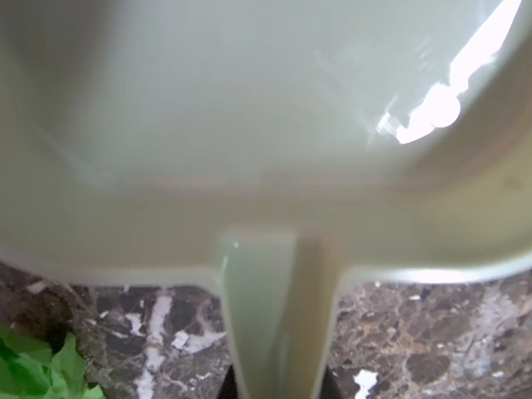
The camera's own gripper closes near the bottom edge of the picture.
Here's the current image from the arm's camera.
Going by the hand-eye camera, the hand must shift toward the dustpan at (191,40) up.
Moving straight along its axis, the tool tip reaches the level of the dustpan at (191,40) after 15 mm.
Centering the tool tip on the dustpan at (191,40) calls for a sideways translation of 17 mm left.
